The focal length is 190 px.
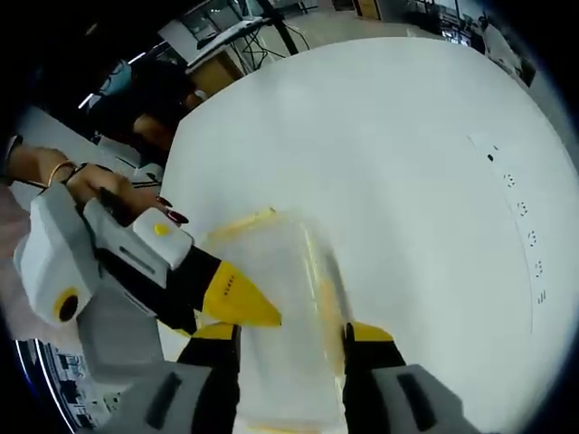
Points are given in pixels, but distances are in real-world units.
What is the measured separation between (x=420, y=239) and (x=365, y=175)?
9.1cm

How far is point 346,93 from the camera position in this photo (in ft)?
0.79

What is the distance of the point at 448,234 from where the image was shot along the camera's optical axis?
14.5 centimetres

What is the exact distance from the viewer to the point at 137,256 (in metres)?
0.06

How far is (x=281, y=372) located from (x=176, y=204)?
1.057 feet

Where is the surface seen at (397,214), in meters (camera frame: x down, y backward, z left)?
(-0.019, -0.171, -0.108)

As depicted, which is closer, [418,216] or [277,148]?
[418,216]

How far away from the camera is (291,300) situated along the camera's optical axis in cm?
18.7

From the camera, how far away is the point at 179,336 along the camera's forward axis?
22.9 centimetres

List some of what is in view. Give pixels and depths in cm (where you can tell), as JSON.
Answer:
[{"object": "round white table", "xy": [407, 164], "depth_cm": 17.9}, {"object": "yellow latch", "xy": [327, 303]}]

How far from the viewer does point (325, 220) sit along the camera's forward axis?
0.20 m

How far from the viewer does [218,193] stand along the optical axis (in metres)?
0.27

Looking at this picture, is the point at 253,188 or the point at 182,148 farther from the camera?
the point at 182,148

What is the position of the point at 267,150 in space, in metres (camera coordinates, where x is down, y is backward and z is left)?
(-0.121, -0.258, 0.034)

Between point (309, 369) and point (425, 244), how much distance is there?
0.561 feet

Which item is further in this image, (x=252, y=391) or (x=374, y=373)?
(x=252, y=391)

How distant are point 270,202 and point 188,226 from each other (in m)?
0.15

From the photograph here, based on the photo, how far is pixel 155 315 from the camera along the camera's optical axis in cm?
11.7
